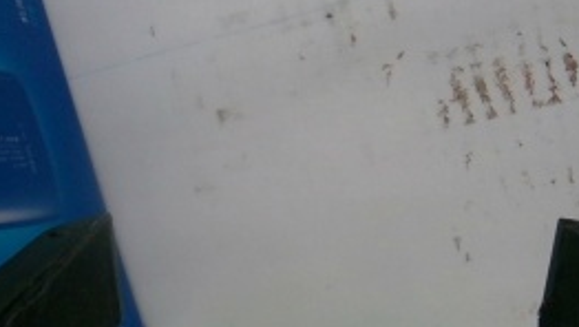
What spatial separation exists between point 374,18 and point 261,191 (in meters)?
0.108

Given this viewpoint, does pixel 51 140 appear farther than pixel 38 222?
Yes

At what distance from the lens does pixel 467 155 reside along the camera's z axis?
0.255 meters

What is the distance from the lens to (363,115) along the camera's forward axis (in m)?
0.258

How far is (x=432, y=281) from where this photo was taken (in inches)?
10.22

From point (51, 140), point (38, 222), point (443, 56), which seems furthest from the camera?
point (443, 56)

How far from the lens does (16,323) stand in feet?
0.201

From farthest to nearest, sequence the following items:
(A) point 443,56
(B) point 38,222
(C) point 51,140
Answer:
1. (A) point 443,56
2. (C) point 51,140
3. (B) point 38,222

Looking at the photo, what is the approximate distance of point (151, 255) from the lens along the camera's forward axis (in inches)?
10.60

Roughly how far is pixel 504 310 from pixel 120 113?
0.778 ft

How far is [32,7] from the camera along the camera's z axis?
0.819ft

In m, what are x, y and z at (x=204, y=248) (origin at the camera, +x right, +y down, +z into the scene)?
(-0.048, 0.048, 0.267)

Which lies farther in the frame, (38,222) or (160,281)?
(160,281)

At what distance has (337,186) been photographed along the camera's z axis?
0.854 ft

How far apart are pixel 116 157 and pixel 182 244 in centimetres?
6.1

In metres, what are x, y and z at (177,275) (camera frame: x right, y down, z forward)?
(-0.064, 0.064, 0.269)

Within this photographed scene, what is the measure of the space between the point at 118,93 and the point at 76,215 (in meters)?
0.072

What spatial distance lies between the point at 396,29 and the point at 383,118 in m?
0.045

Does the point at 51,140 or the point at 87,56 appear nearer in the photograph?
the point at 51,140

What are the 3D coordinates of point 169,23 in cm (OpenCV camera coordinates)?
(-6.4, -7.5, 26.2)

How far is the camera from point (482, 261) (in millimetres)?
257

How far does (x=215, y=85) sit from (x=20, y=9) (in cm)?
10.0

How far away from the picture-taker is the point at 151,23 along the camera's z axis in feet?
0.861
